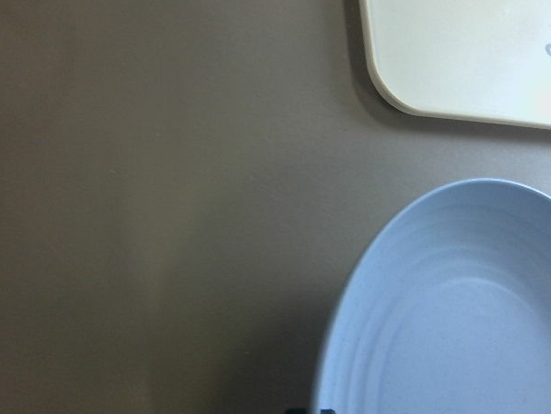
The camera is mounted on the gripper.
Euclidean distance point x=183, y=45 to point x=546, y=314 (mm): 247
point x=121, y=405 distance from lens (mm): 185
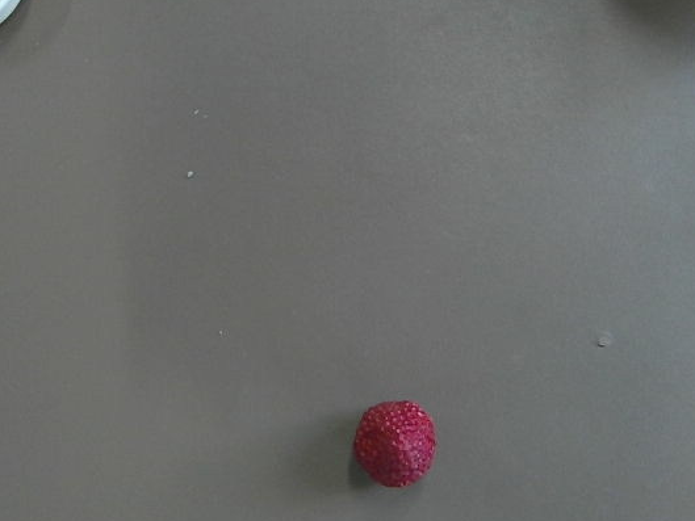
Euclidean distance point x=343, y=444 to point x=530, y=343 (mm): 86
point x=414, y=116 distance from lens (mm): 267
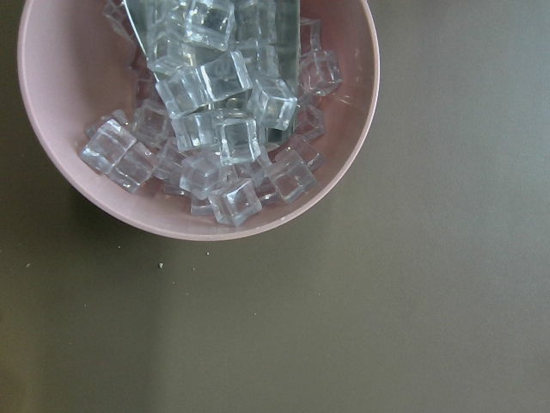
Euclidean distance point x=528, y=380 to point x=186, y=26 (mm): 395
point x=145, y=107 distance from lens (mm): 257
